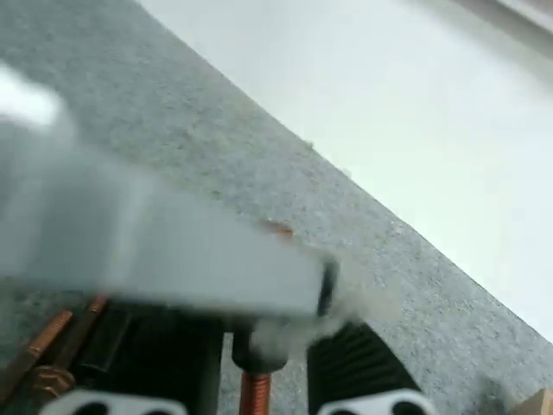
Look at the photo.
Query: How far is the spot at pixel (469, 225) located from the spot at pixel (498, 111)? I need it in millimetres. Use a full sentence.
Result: In the real scene, the spot at pixel (469, 225) and the spot at pixel (498, 111) are separated by 127 millimetres, point to point.
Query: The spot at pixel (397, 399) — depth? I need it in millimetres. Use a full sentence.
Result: The camera sees the spot at pixel (397, 399) at a depth of 77 millimetres.
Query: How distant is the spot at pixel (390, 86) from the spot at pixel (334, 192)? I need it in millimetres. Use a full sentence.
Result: From the spot at pixel (334, 192) to the spot at pixel (390, 86) it is 137 millimetres.
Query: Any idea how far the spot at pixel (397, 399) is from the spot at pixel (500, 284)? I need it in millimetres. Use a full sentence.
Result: Measured in 3D, the distance from the spot at pixel (397, 399) to the spot at pixel (500, 284) is 429 millimetres.
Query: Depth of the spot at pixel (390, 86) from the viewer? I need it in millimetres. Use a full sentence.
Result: Relative to the camera, the spot at pixel (390, 86) sits at a depth of 451 millimetres.
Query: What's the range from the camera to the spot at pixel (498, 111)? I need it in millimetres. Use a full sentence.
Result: Along the camera's viewing axis, the spot at pixel (498, 111) is 400 millimetres out.
